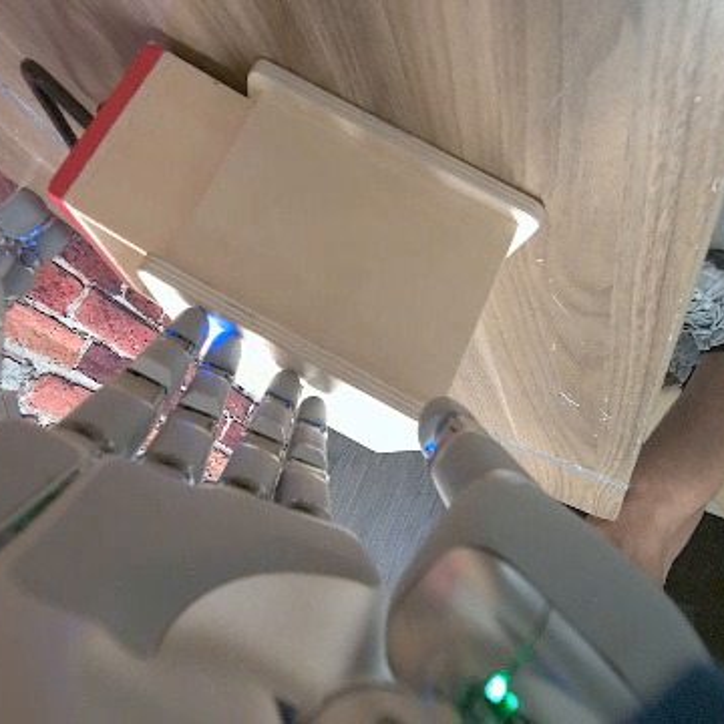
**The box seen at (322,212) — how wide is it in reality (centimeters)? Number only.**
10.9

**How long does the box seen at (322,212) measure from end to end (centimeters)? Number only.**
19.6

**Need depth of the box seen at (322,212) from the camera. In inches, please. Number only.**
7.8

